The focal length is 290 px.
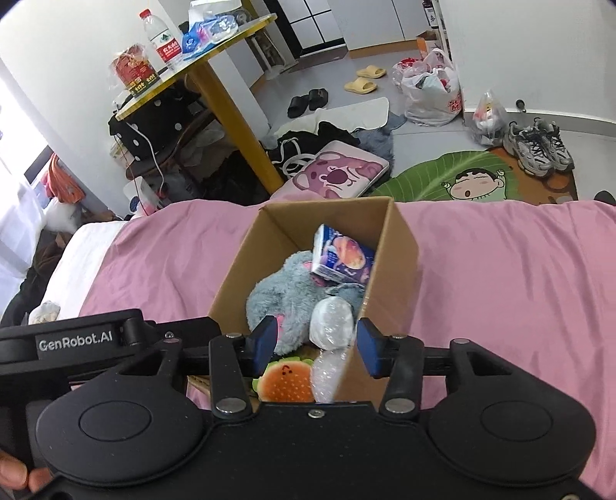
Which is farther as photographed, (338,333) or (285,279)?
(285,279)

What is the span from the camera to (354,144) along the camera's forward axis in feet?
3.90

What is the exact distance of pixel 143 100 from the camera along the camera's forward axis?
0.49m

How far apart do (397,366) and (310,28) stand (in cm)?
304.0

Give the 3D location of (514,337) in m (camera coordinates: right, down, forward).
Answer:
(0.182, 0.076, 0.211)

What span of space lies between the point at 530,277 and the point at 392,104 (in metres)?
1.34

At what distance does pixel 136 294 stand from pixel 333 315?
0.44 meters

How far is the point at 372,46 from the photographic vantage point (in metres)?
1.80

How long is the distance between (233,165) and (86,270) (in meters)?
0.77

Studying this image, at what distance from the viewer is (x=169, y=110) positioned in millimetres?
1020

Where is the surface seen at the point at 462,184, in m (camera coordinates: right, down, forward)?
(0.501, -0.241, 0.879)

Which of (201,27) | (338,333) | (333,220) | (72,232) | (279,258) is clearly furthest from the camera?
(72,232)

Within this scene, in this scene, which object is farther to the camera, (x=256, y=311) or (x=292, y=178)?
(x=292, y=178)

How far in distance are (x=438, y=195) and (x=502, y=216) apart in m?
0.66

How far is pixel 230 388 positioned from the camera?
63mm

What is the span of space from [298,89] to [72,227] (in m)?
2.08

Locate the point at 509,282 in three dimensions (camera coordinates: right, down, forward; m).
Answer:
(0.194, 0.028, 0.241)

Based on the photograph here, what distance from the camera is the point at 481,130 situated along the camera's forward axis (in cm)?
89.1

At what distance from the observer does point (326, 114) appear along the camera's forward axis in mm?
1437

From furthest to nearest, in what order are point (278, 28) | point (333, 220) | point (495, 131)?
1. point (278, 28)
2. point (495, 131)
3. point (333, 220)

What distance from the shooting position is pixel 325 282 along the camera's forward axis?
0.875 ft

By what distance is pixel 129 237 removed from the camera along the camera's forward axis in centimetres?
57.4

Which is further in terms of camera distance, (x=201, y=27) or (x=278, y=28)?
(x=278, y=28)
